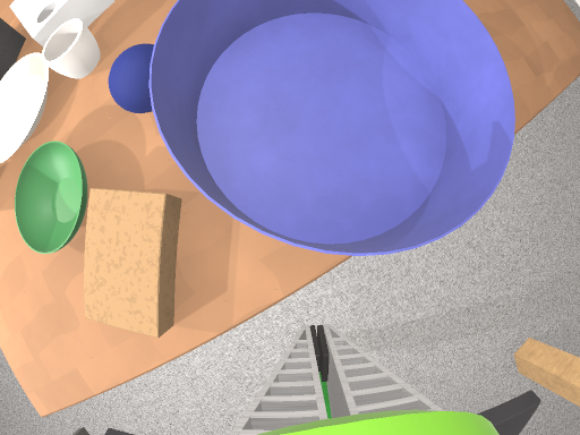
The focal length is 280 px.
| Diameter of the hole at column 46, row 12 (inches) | 1 |
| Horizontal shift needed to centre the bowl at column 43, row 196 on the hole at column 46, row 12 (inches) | 8 |
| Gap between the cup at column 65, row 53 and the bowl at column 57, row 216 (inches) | 3 |
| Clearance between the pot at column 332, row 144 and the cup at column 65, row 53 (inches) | 5 |
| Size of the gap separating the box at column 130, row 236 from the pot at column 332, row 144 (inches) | 1 |
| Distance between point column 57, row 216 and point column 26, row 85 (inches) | 7 |
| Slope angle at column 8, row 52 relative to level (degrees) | 90 |
